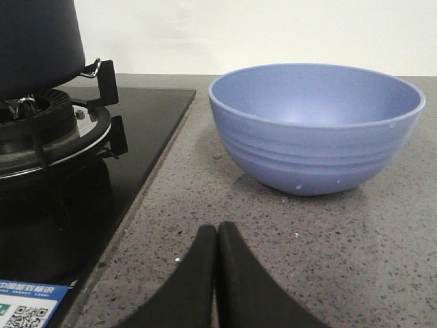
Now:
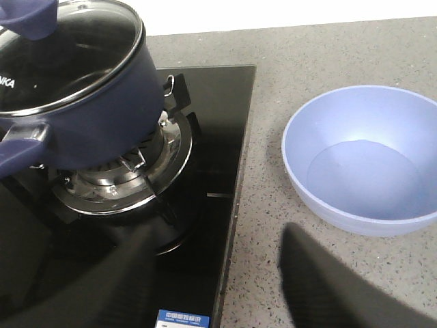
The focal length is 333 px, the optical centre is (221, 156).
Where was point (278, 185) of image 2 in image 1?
[205, 167]
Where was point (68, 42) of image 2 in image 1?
out of view
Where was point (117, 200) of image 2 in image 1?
out of view
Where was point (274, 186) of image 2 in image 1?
[200, 168]
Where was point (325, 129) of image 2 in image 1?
[261, 110]
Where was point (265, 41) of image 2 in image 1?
[208, 81]
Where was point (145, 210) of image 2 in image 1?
[22, 181]
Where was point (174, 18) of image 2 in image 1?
[120, 56]
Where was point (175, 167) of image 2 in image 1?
[80, 145]
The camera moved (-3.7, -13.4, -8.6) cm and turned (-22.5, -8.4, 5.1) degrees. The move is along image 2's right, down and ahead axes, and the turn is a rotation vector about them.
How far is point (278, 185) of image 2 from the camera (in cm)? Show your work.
Match in image 1: (205, 167)
Lens distortion: small
Corrected for the turn = (205, 167) rotated by (22.5, 8.4, -5.1) degrees = (250, 30)
Disparity in y = 30 - 185 = -155 px
Pixels from centre = 30 - 156 = -126 px
Depth = (focal length · move down - pixels from centre · move ahead) / disparity = (333 · (-13.4) - (-126) · (-8.6)) / (-155) = (-4462.2 - 1083.6) / (-155) = -5545.8 / (-155) = 35.8 cm
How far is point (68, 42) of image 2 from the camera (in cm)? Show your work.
Match in image 1: out of view, so can't triangulate
Estimated depth ≈ 29.9 cm
